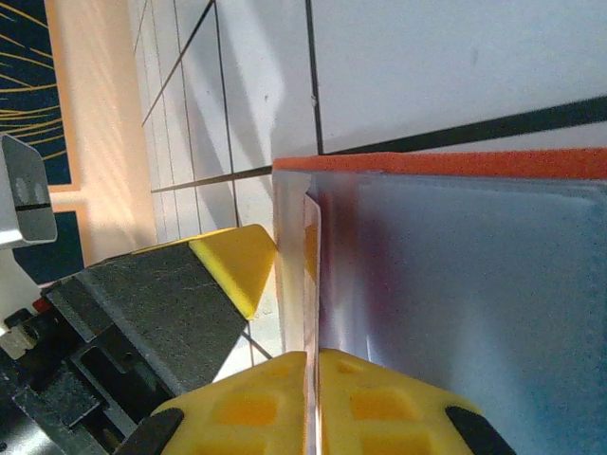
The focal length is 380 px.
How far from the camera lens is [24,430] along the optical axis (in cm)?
12.6

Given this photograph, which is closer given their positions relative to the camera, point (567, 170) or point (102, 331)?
point (567, 170)

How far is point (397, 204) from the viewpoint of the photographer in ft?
0.306

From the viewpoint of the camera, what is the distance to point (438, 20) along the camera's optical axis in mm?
82

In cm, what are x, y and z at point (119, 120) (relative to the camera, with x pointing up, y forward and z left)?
(18.6, 62.5, 30.8)

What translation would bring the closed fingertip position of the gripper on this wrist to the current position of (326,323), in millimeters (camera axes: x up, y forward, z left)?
(2, 38, -6)

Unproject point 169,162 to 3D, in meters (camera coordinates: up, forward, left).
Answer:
(0.074, 0.400, 0.143)

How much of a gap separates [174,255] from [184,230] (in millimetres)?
263

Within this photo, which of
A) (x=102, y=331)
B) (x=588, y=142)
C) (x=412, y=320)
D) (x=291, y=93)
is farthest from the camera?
(x=291, y=93)

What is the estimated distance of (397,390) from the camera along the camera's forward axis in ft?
0.228

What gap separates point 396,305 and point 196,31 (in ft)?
0.759

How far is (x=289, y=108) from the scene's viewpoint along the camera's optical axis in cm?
14.7

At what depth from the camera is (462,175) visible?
0.265ft

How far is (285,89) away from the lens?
0.148m

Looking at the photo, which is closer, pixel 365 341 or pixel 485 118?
pixel 485 118

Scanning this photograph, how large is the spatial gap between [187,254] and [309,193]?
47 mm

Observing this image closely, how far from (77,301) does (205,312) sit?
4.0 cm

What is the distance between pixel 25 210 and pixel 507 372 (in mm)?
176

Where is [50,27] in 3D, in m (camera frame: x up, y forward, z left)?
(0.315, 0.571, 0.389)

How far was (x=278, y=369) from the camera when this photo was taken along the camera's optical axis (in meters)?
0.079

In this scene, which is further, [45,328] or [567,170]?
[45,328]

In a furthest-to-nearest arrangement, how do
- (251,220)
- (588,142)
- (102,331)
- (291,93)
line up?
1. (251,220)
2. (291,93)
3. (102,331)
4. (588,142)

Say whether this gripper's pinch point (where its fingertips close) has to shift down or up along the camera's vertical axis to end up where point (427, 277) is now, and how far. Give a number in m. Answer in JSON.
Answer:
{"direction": "up", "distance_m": 0.024}

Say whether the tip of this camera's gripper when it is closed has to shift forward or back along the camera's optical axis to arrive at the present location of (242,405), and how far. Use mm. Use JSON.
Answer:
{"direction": "back", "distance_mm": 22}

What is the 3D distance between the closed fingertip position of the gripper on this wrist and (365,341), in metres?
0.026

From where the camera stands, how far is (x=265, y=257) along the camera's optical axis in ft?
0.496
